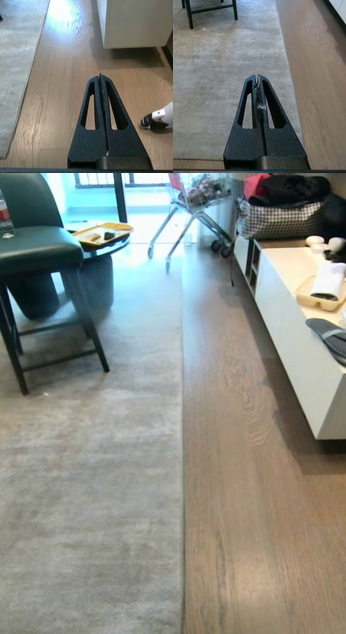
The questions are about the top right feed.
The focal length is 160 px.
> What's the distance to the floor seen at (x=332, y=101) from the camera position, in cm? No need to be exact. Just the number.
93
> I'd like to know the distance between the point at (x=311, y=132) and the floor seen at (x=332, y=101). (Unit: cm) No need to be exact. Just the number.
25
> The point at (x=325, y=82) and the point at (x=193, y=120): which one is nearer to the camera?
point at (x=193, y=120)
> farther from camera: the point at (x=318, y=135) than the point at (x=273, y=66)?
no
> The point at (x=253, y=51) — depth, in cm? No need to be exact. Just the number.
112
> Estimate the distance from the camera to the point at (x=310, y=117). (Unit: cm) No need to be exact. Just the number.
85
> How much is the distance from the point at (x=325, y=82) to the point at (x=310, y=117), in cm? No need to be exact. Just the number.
29
